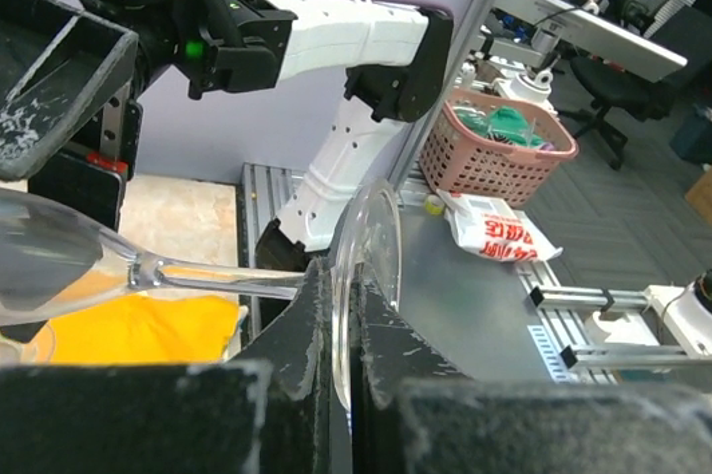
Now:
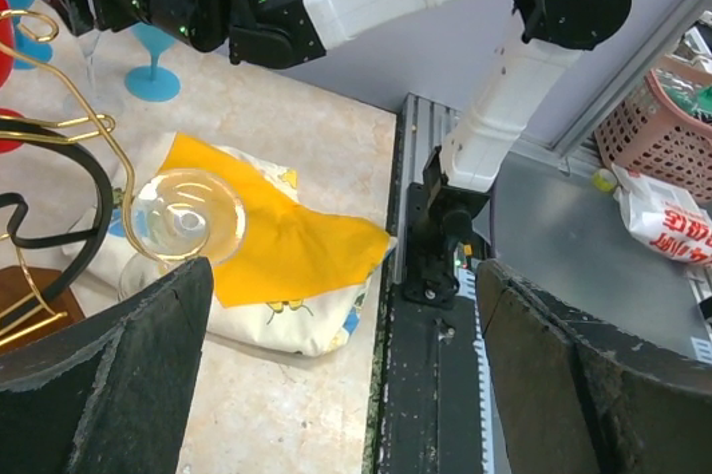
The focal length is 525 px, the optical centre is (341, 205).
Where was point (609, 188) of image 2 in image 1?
[439, 211]
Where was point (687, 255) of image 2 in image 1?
[511, 255]
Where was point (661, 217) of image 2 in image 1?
[483, 228]
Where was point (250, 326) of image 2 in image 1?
hidden
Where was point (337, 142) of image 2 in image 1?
[180, 225]
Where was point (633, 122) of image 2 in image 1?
[445, 150]
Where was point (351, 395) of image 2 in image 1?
hidden
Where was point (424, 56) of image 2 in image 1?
[249, 129]
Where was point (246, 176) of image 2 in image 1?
hidden
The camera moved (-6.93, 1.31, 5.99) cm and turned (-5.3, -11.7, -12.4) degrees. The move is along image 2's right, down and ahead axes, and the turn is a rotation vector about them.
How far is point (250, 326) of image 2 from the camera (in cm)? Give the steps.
Same point in image 1: hidden, so can't triangulate
Depth by eye ≈ 53.8 cm
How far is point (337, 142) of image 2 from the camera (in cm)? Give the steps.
Same point in image 1: (180, 225)
Lens distortion: small
With the camera's turn undone = (180, 225) rotated by (5.3, 11.7, 12.4) degrees = (295, 154)
Shift in x = 295 - 337 = -42 px
Pixels from centre = 295 - 341 = -46 px
Depth = (focal length × move right - pixels from centre × move ahead) / shift = (525 × (-6.93) - (-46) × 5.99) / (-42) = (-3638.25 - (-275.54)) / (-42) = -3362.71 / (-42) = 80.1 cm
